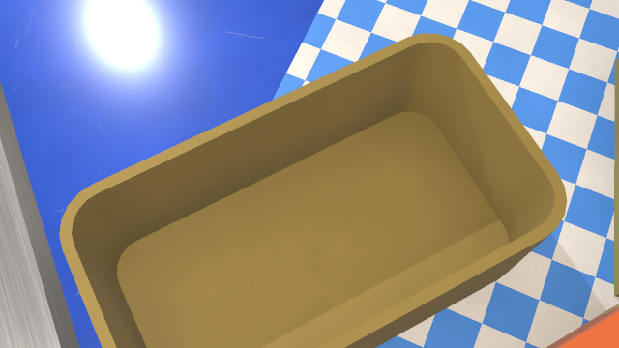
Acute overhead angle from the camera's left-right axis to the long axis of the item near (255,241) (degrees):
28
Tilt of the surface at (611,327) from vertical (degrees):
90
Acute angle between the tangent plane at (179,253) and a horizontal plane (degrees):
0
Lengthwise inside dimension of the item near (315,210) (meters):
0.196
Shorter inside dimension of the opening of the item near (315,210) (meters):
0.104
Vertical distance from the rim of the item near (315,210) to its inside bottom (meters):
0.073
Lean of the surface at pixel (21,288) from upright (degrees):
90
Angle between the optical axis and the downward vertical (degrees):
22
